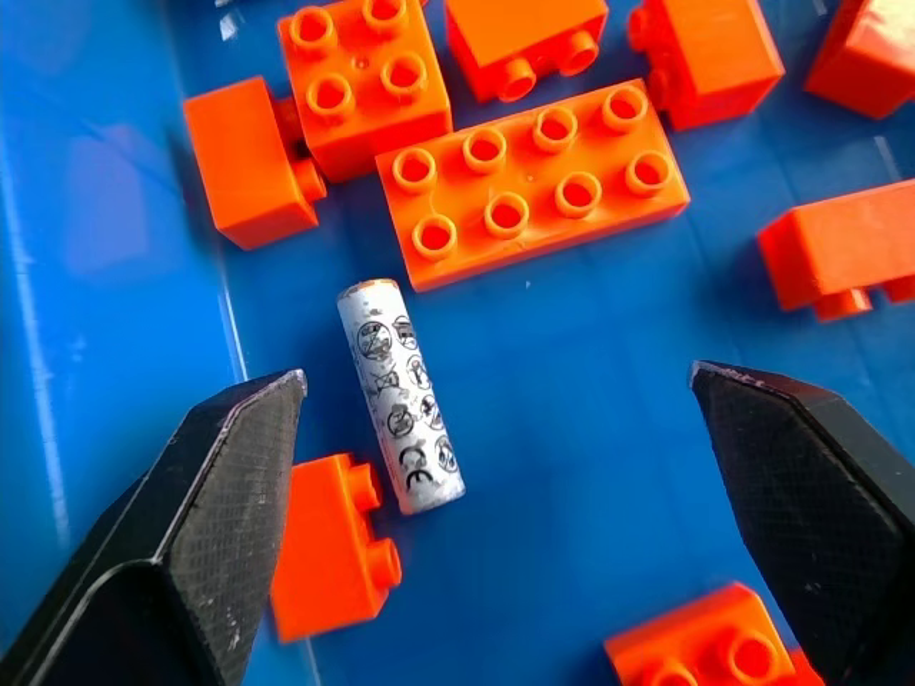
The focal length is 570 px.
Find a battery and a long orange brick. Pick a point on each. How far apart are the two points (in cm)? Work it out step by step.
Battery: at (399, 393), depth ≈ 11.0 cm
Long orange brick: at (529, 179), depth ≈ 11.9 cm
Difference across the image ≈ 5.2 cm
Depth difference = 11.9 − 11.0 = 0.9 cm
Straight-line distance = √(difference across the image² + depth difference²) = √(5.2² + 0.9²) = 5.3 cm
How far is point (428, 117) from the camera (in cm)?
11.7
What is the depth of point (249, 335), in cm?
12.6
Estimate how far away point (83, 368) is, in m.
0.081
